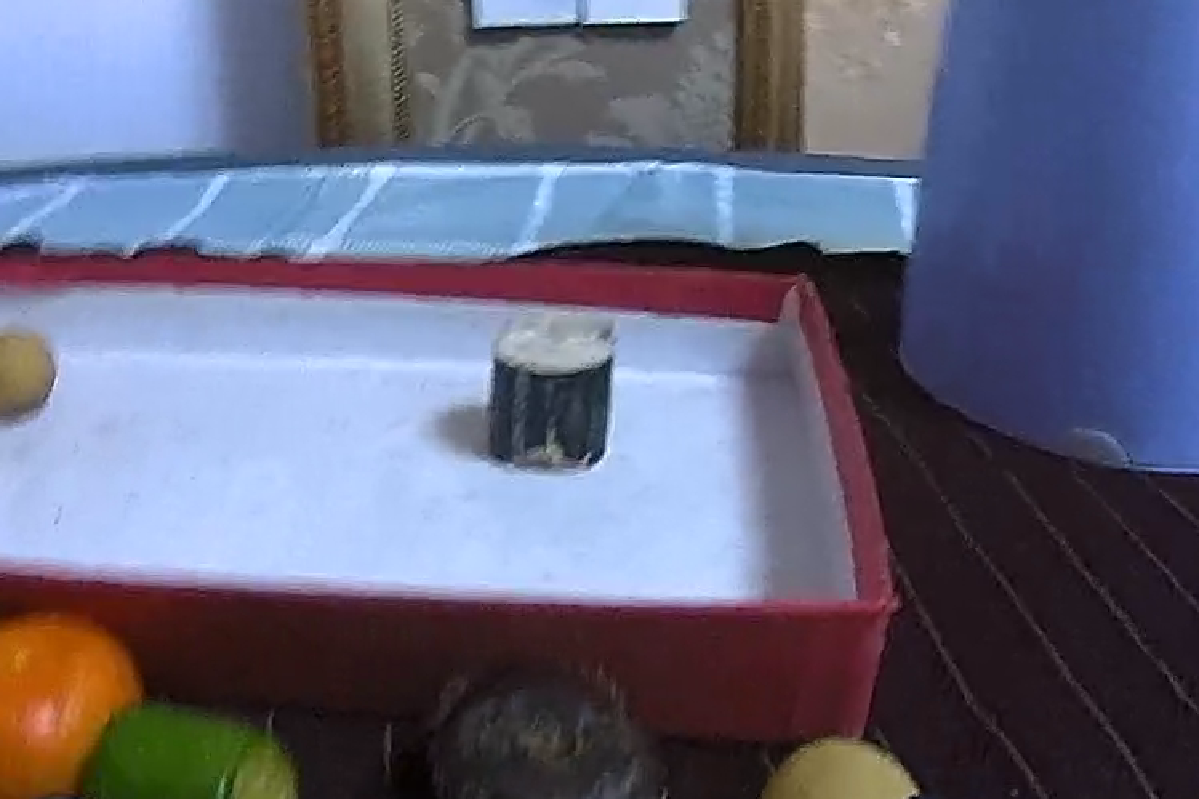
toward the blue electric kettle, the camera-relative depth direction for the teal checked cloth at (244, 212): closer
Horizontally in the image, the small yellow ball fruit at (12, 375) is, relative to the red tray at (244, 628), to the left.
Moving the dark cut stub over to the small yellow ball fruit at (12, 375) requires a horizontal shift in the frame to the left.
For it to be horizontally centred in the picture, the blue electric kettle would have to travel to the left.
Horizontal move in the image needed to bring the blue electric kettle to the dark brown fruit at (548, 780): left.
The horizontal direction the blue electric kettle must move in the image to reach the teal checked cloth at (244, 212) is left.
